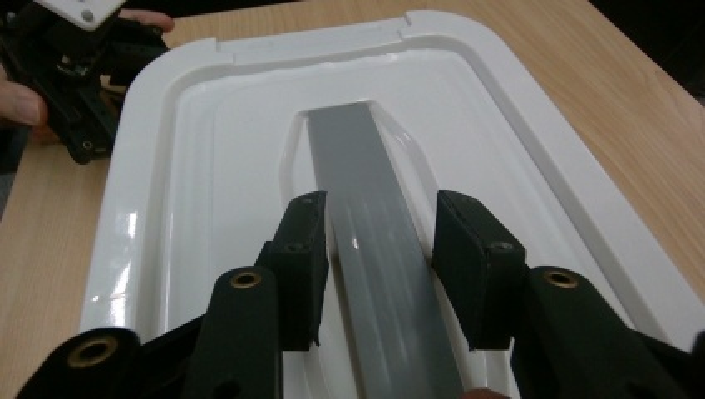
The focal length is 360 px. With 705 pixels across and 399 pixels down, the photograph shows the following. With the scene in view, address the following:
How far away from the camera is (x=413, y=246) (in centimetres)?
10.3

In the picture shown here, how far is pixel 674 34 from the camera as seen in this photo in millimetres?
892

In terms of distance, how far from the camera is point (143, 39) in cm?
27.4

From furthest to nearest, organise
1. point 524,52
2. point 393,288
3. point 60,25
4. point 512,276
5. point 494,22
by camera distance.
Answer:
point 494,22
point 524,52
point 60,25
point 393,288
point 512,276

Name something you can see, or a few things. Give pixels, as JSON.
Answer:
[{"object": "closed lid", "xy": [207, 167]}]

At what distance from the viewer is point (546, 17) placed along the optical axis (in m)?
0.41

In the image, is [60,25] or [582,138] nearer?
[60,25]

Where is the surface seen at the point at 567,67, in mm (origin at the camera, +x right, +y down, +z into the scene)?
(218, -133, 362)

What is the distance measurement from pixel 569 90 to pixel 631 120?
2.28 inches

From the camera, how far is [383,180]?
0.13 metres

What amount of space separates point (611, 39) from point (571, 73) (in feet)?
0.28

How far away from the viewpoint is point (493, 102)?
0.17 meters

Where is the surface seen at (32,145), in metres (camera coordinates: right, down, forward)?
(-0.275, -0.046, 0.309)

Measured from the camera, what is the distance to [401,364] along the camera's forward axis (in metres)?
0.09

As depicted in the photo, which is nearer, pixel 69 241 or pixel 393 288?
pixel 393 288

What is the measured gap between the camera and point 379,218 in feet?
0.37

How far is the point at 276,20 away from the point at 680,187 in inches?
16.11

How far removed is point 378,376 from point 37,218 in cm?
30.7
